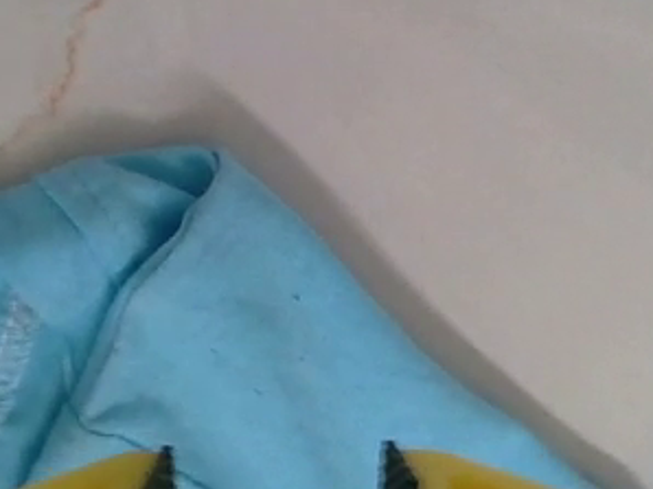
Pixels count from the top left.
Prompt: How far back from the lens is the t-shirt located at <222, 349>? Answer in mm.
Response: about 171 mm

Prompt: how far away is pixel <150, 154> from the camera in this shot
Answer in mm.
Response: about 154 mm

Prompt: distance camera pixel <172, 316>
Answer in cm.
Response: about 16.4 cm

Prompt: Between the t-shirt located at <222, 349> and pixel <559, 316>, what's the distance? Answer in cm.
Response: about 7.7 cm

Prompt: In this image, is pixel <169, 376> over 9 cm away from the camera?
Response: yes

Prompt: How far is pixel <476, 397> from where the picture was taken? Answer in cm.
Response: about 19.6 cm

